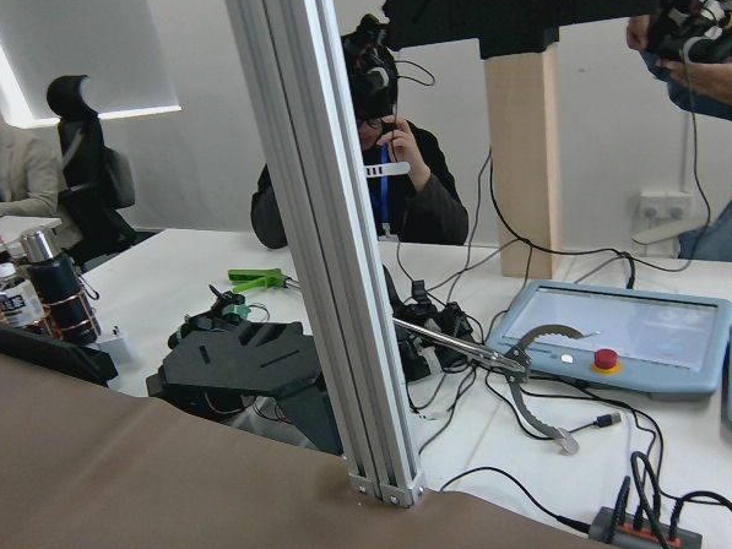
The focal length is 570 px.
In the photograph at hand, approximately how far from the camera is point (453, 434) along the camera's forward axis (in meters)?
0.727

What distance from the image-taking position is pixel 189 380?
0.737m

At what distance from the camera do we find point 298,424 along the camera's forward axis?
0.688 metres

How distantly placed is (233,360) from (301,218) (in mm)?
404

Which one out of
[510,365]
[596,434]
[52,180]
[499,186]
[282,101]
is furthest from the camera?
[52,180]

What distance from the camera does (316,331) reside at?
0.460m

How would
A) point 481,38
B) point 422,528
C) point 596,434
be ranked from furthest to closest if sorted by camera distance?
point 481,38 > point 596,434 > point 422,528

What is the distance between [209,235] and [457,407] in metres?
1.042

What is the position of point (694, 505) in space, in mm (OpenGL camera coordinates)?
(328, -231, -563)

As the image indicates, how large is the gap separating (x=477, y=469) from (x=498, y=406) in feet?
0.375

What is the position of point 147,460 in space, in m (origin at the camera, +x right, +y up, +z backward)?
(-0.250, -0.213, -0.648)

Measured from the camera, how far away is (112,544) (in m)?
0.548

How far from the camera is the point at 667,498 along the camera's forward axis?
22.79 inches

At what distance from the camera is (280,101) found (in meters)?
0.370

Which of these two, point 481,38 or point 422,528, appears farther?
point 481,38

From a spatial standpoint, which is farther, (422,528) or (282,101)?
(422,528)

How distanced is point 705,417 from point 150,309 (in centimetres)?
104.8

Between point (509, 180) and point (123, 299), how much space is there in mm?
903

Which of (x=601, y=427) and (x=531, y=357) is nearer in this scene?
(x=601, y=427)

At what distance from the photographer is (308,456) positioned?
59.7 cm

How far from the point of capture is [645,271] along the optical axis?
0.960 meters

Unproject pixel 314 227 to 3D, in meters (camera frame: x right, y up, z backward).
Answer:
(-0.037, 0.034, -0.408)

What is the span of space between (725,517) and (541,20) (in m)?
0.670
